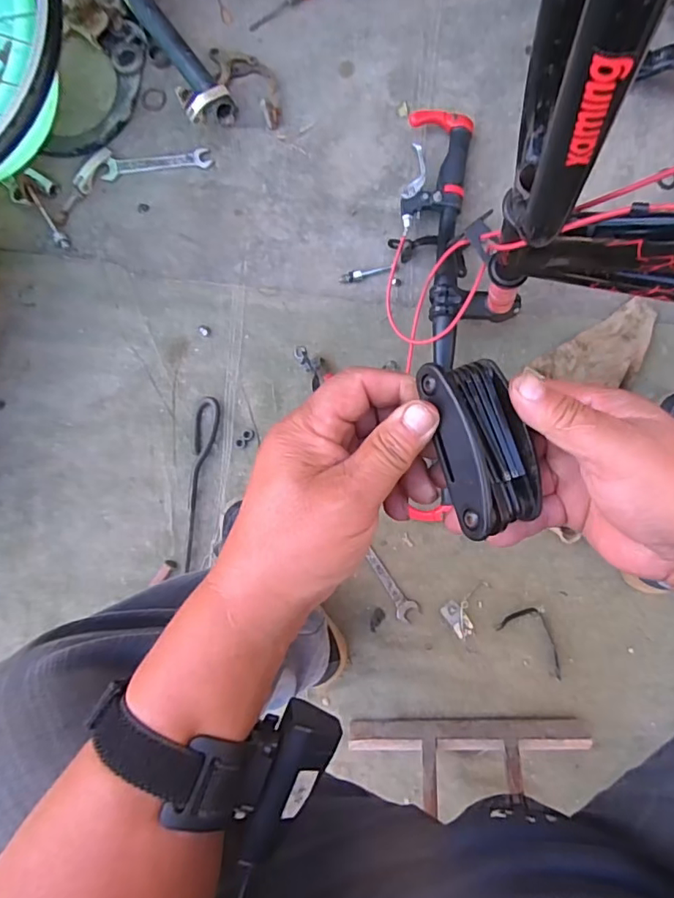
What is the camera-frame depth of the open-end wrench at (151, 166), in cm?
72.9
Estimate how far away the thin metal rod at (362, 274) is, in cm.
73.6
